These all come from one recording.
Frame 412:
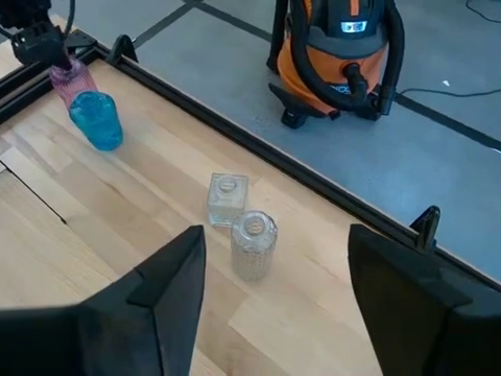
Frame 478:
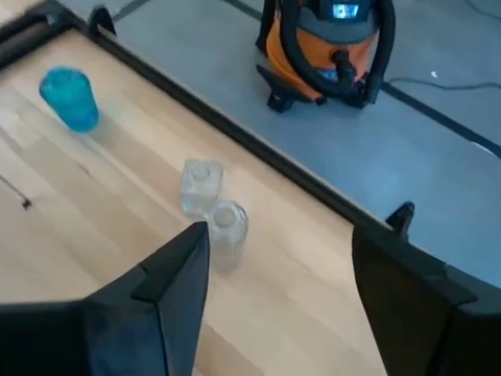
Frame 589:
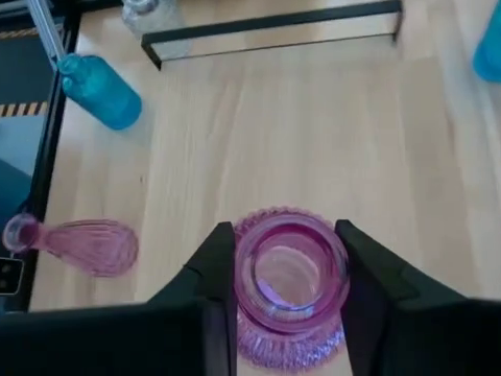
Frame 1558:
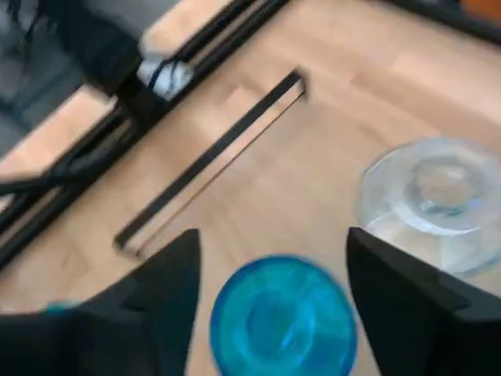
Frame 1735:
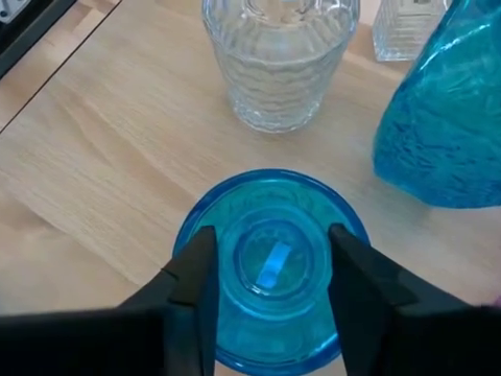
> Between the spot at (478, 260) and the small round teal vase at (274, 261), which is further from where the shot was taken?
The spot at (478, 260)
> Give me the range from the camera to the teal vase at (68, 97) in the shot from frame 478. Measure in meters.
0.48 m
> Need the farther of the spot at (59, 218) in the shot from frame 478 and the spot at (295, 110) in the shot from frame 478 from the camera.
The spot at (295, 110) in the shot from frame 478
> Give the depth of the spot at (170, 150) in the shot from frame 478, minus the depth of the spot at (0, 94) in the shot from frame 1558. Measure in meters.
-1.04 m
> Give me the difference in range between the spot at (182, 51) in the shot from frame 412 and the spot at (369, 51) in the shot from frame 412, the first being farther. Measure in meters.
0.57 m
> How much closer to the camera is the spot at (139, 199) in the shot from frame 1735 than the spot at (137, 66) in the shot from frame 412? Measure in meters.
0.47 m
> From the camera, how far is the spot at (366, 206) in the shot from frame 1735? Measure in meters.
0.18 m
